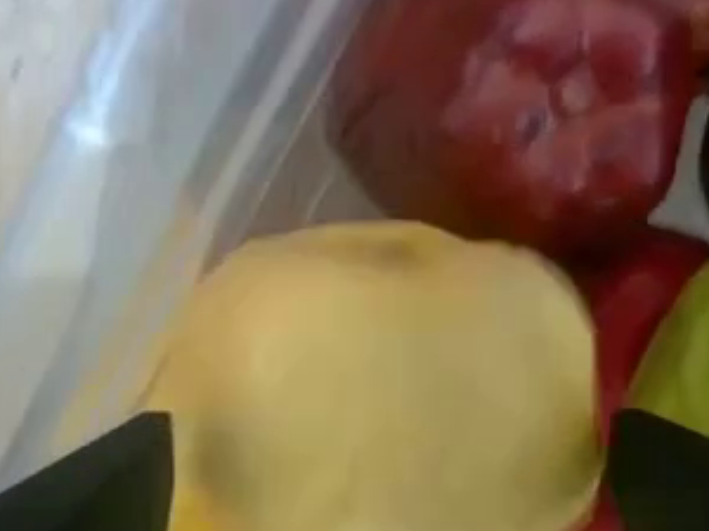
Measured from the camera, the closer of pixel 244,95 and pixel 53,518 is pixel 53,518.
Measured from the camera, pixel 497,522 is 11.5 centimeters away.
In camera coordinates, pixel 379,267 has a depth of 12.0 centimeters.
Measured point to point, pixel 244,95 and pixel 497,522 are 15.1 centimeters apart.
